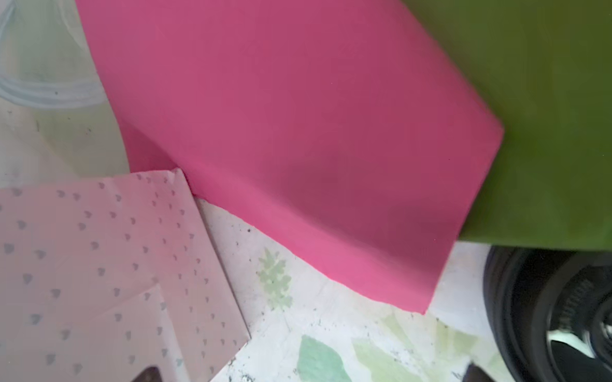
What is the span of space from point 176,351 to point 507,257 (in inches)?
6.07

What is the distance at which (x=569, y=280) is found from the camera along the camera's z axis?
0.123 meters

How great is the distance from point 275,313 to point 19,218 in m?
0.134

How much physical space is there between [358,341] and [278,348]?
0.052 m

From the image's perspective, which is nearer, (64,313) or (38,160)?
(64,313)

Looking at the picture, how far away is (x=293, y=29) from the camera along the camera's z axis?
13.3cm

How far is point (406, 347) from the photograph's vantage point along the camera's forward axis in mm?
185

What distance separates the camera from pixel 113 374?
0.145m

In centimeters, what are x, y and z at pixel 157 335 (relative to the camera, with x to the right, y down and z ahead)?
(-7.0, 6.3, 16.7)

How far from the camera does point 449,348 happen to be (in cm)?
17.6

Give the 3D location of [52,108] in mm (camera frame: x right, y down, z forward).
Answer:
(-195, -59, 270)

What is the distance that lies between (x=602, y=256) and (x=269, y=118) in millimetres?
129

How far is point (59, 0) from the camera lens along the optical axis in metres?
0.255

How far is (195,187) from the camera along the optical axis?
218 mm

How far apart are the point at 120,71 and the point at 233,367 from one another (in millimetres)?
178

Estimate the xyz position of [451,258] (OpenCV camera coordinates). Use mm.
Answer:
(72, 31, 170)

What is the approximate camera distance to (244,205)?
0.188 meters

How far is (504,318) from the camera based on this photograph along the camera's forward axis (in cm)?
13.1

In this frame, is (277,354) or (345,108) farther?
(277,354)

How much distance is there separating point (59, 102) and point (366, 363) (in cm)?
27.7

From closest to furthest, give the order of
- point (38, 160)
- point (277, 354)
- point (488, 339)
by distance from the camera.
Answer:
point (488, 339), point (277, 354), point (38, 160)

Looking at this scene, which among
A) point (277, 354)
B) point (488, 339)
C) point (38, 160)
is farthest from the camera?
point (38, 160)

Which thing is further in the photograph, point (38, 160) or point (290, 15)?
point (38, 160)
